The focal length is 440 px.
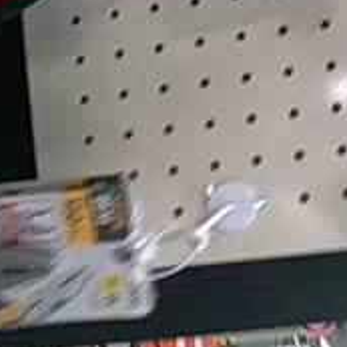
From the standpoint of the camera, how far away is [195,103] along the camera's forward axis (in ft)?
0.994

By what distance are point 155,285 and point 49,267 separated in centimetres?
12.5

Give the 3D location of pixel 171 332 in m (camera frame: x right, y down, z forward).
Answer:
(-0.001, 0.120, 0.336)

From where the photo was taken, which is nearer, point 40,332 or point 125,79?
point 125,79

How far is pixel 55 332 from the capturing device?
13.92 inches

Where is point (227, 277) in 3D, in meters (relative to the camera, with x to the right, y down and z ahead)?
(0.040, 0.077, 0.325)

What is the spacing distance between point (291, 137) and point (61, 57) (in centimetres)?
17.4

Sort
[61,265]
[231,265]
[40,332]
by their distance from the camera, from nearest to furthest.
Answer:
1. [61,265]
2. [231,265]
3. [40,332]

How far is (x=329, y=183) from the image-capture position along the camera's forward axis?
0.292m

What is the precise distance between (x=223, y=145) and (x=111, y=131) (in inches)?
3.16

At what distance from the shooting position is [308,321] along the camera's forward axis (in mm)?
320

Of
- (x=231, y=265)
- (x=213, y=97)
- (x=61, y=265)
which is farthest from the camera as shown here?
(x=231, y=265)

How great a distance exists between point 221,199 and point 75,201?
0.372 feet

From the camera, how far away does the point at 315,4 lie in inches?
11.36

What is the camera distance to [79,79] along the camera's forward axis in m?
0.314

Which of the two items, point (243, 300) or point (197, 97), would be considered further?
point (243, 300)

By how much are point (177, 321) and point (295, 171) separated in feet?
0.472

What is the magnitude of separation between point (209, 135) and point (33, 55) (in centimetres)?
14.2

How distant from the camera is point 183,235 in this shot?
309 millimetres

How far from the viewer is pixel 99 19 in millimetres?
310

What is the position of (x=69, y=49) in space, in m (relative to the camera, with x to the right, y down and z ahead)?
(-0.075, -0.090, 0.314)

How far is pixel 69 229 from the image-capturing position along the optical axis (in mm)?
224
